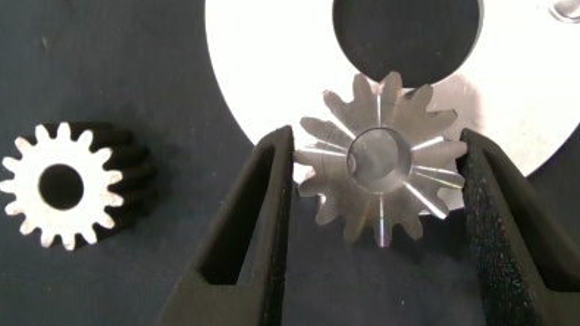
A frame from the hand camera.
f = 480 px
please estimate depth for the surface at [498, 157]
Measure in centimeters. 10.2cm
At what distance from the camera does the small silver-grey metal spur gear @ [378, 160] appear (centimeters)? 11.7cm
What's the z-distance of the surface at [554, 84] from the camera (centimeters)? 15.2cm
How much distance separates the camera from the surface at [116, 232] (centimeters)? 17.3cm
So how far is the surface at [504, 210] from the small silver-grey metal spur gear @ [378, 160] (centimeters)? 3.5cm
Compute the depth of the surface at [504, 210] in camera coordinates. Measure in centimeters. 9.0cm
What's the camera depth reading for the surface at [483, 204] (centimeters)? 9.8cm
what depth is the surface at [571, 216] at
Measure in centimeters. 16.3cm
